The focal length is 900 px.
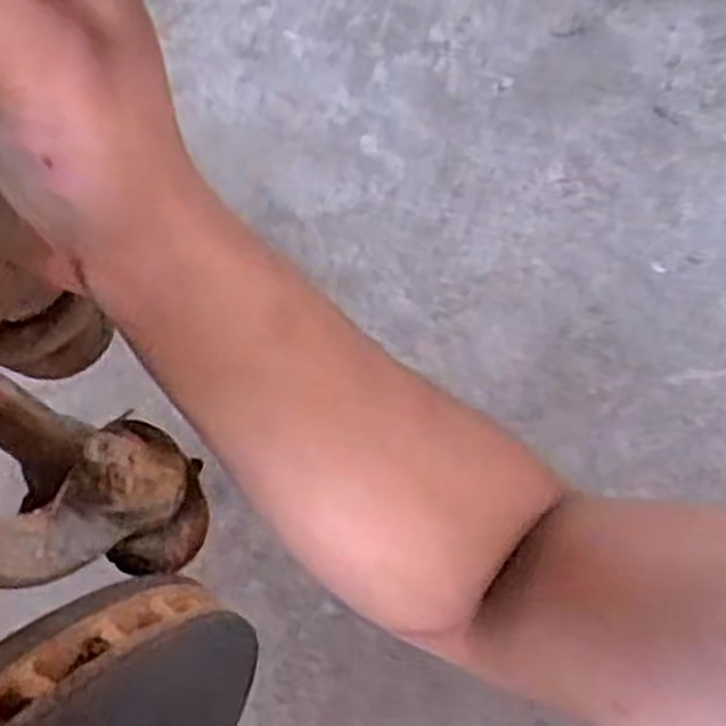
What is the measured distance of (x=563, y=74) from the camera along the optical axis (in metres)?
1.085

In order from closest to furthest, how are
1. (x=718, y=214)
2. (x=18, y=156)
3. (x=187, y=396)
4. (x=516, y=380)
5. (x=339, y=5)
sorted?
(x=18, y=156), (x=187, y=396), (x=516, y=380), (x=718, y=214), (x=339, y=5)

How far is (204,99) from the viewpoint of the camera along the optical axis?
3.635ft

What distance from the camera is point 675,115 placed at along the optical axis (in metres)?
1.039

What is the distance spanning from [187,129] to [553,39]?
469 mm

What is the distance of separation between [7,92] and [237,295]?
0.089 m

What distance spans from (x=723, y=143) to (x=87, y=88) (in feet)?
3.182

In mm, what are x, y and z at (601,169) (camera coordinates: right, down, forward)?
(268, -219, 1007)

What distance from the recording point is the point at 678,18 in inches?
44.88

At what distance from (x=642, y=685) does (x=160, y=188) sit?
0.222 metres

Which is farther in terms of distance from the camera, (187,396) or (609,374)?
(609,374)

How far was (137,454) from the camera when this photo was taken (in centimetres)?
30.4

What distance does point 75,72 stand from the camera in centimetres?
20.0

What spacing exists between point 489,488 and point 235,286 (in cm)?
14.3

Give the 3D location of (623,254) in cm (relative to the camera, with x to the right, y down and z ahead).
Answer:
(27.2, -11.3, 93.5)

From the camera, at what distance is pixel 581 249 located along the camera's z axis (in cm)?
94.8

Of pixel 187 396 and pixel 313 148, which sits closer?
pixel 187 396

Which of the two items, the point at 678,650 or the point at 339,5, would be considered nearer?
the point at 678,650

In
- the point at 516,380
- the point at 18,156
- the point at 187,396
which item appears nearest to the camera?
the point at 18,156

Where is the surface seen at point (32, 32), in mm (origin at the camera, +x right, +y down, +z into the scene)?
(-71, -71, 193)

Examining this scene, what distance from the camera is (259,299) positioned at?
0.886ft

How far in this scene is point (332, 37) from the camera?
3.862ft

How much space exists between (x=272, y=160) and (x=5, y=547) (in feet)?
2.646
